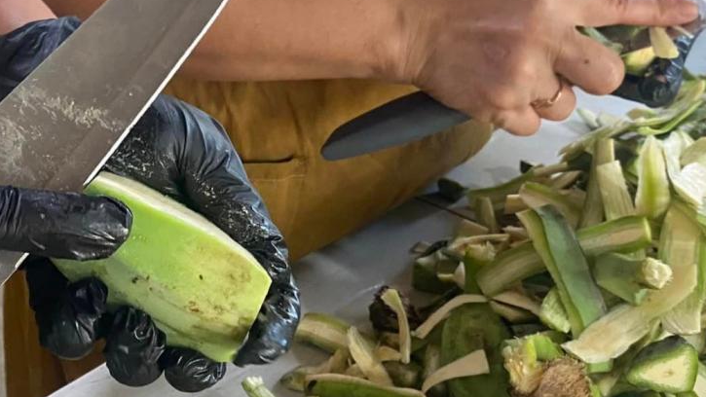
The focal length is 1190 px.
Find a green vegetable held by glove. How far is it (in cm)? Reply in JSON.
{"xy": [178, 270], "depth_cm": 47.2}
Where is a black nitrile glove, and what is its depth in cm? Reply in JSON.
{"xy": [165, 168], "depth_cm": 49.5}
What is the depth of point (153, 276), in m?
0.472
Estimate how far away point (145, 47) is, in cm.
44.2
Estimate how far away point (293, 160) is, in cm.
67.8
